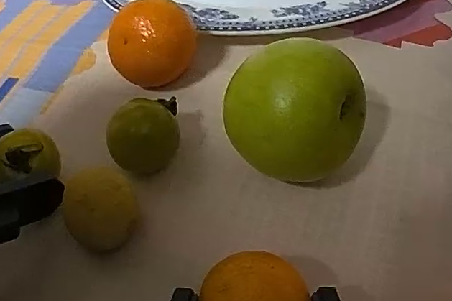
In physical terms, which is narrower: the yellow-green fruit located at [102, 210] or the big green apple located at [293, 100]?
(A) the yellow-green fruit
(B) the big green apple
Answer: A
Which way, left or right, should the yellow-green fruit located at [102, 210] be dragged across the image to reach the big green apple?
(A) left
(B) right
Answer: B
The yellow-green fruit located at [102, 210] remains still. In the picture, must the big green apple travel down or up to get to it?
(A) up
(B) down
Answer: B
